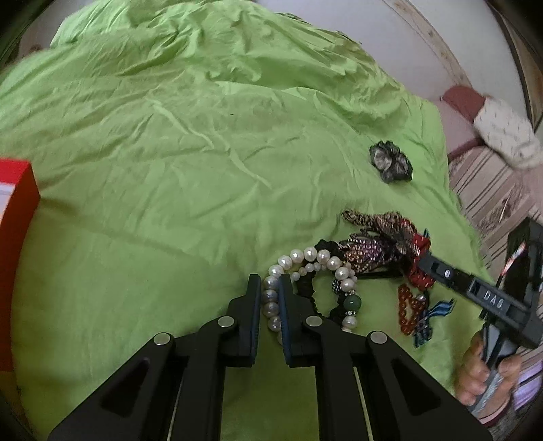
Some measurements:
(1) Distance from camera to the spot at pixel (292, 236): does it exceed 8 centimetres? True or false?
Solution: True.
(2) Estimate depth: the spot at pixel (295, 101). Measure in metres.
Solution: 0.285 metres.
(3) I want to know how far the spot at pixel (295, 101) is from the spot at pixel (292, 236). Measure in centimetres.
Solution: It's about 25.0 centimetres.
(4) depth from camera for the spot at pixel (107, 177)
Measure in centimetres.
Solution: I'd say 10.4 centimetres.
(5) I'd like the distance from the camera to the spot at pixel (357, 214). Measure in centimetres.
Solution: It's 16.8 centimetres away.
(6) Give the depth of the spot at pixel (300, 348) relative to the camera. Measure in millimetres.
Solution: 66 millimetres or so.
